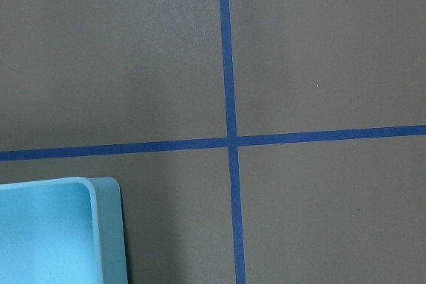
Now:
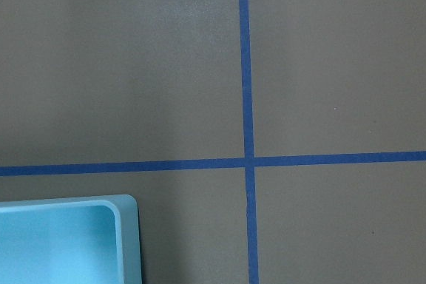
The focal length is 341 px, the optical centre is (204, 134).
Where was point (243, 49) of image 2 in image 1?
[224, 28]
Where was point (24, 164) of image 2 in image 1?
[4, 149]
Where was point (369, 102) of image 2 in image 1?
[352, 78]
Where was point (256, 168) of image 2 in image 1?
[239, 148]
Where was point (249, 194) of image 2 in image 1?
[233, 174]
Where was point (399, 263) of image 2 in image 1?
[387, 240]
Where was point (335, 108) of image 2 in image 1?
[318, 85]
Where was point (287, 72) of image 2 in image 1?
[268, 49]
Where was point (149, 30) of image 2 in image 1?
[127, 10]
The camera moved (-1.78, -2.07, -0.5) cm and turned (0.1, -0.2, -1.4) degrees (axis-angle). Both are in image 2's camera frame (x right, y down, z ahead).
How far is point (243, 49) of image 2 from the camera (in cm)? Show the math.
In image 1: (224, 28)
Lens distortion: small
Corrected for the turn = (224, 28) rotated by (-0.1, 0.2, 1.4) degrees = (228, 29)
Parallax in y = 29 - 49 = -20 px
Pixels from centre = 29 - 134 = -105 px
Depth = (focal length * move down - pixels from centre * move ahead) / parallax = (341 * (-2.07) - (-105) * (-0.5)) / (-20) = (-705.87 - 52.5) / (-20) = -758.37 / (-20) = 37.9 cm
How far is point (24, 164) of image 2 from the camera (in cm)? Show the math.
In image 1: (4, 149)
Lens distortion: small
Corrected for the turn = (4, 149) rotated by (-0.1, 0.2, 1.4) degrees = (5, 145)
Parallax in x = 5 - 24 = -19 px
Pixels from centre = 5 - 204 = -199 px
Depth = (focal length * move right - pixels from centre * move ahead) / parallax = (341 * (-1.78) - (-199) * (-0.5)) / (-19) = (-606.98 - 99.5) / (-19) = -706.48 / (-19) = 37.2 cm
